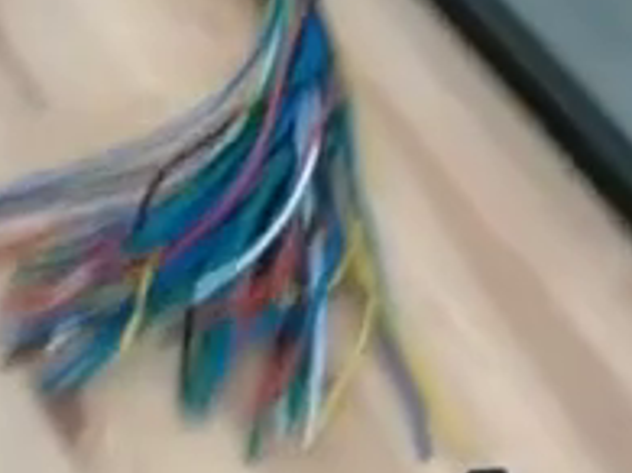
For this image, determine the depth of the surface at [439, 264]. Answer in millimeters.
around 368 mm

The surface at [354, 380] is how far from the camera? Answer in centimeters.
around 32.5 cm

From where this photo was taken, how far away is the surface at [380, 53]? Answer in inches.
around 17.5 in

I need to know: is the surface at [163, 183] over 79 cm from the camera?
no

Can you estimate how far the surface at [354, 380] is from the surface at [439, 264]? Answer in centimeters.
around 6.4 cm

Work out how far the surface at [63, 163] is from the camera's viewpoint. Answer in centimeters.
around 36.4 cm

